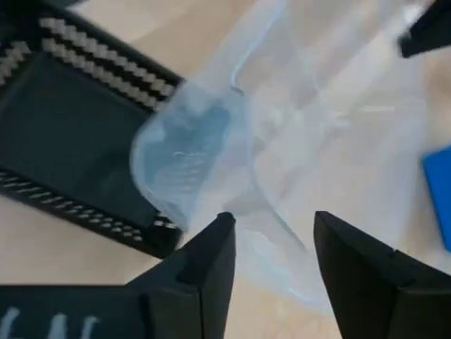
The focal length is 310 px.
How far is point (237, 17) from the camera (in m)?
0.304
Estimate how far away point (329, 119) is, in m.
0.334
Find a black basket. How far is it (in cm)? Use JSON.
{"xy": [54, 92], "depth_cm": 21.6}
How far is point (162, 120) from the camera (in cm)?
24.8
